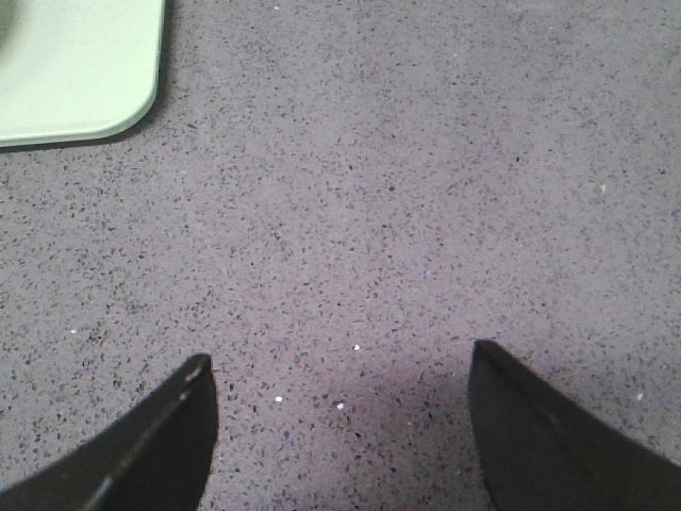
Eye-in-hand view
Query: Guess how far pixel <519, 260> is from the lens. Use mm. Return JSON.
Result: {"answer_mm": 264}
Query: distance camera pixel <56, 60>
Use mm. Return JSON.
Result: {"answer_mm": 339}
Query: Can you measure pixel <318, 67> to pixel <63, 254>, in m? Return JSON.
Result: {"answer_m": 0.184}
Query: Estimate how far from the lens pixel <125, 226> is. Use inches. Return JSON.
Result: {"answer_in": 11.0}
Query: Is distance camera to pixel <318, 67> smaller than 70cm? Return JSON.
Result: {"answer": true}
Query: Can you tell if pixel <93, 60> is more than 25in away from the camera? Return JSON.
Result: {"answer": false}
